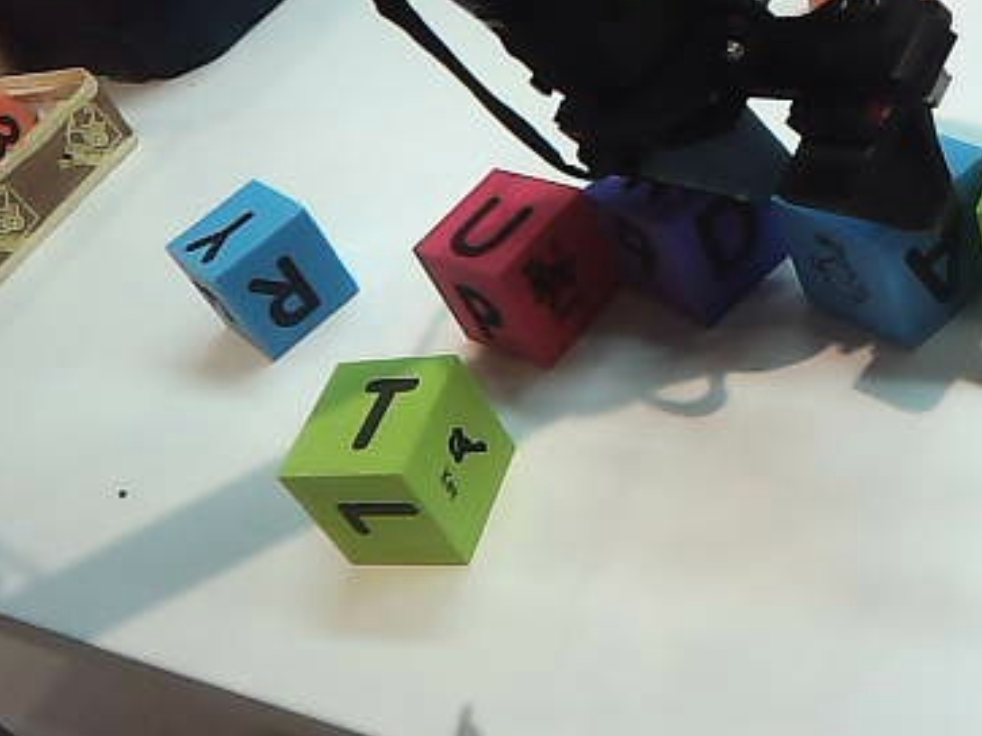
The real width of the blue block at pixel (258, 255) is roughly 5.3 centimetres.
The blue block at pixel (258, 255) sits 51.7 centimetres from the camera.
